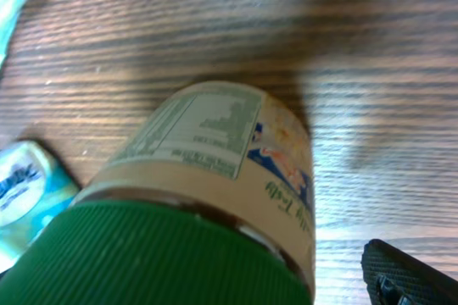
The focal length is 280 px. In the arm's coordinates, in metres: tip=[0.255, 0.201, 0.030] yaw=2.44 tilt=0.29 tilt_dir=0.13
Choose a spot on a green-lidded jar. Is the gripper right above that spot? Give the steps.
Green-lidded jar: pixel (184, 230)
Going straight down, the gripper lands at: (248, 178)
Offset right in the picture ≈ -0.005 m
Offset up in the picture ≈ 0.037 m, after correcting for the viewing angle (in raw pixels, the point is below the landing spot)
Picture right, in the arm's axes = (cos(yaw), sin(yaw)) = (cos(2.44), sin(2.44)) = (-0.764, 0.645)
Picture up, in the arm's axes = (-sin(yaw), cos(yaw)) = (-0.645, -0.764)
Move = offset right * picture right + offset up * picture up = -0.005 * (-0.764, 0.645) + 0.037 * (-0.645, -0.764) = (-0.020, -0.031) m
New position = tip + move = (0.255, 0.201) + (-0.020, -0.031) = (0.235, 0.170) m
Distance to move = sqrt((-0.020)^2 + (-0.031)^2) = 0.037 m
Lined up (within 0.02 m)? 0.037 >= 0.02, so no
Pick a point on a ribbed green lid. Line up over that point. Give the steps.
Ribbed green lid: pixel (121, 252)
Going straight down, the gripper lands at: (248, 178)
Offset right in the picture ≈ -0.015 m
Offset up in the picture ≈ 0.038 m, after correcting for the viewing angle (in raw pixels, the point is below the landing spot)
Picture right, in the arm's axes = (cos(yaw), sin(yaw)) = (cos(2.44), sin(2.44)) = (-0.764, 0.645)
Picture up, in the arm's axes = (-sin(yaw), cos(yaw)) = (-0.645, -0.764)
Move = offset right * picture right + offset up * picture up = -0.015 * (-0.764, 0.645) + 0.038 * (-0.645, -0.764) = (-0.013, -0.039) m
New position = tip + move = (0.255, 0.201) + (-0.013, -0.039) = (0.242, 0.162) m
Distance to move = sqrt((-0.013)^2 + (-0.039)^2) = 0.041 m
Already lined up (within 0.02 m)? 0.041 >= 0.02, so no
